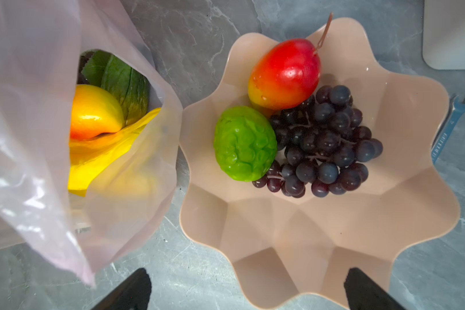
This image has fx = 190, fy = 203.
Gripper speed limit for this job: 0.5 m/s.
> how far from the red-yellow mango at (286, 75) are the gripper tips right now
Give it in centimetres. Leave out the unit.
14.2
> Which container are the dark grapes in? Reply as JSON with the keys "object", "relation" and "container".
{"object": "dark grapes", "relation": "in", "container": "wavy-edged bowl"}
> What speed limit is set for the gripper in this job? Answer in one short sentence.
The gripper speed limit is 0.5 m/s.
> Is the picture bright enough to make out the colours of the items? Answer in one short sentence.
Yes, the scene is lit well enough for the colours to be clear.
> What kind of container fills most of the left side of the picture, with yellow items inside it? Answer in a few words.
A translucent plastic bag
